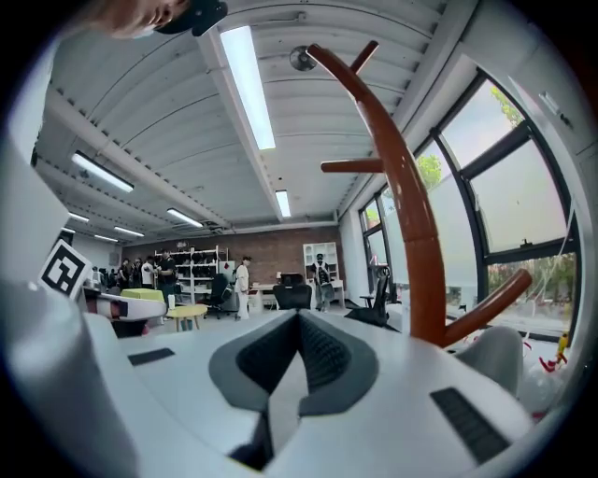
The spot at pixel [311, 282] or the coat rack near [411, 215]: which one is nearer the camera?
coat rack near [411, 215]
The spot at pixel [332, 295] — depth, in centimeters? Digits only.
348.8
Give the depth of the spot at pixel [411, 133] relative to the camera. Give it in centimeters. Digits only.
124.4
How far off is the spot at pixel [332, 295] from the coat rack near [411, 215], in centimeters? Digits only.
375.8
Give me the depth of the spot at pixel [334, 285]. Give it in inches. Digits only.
154.8
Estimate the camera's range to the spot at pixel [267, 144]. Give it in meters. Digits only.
1.380
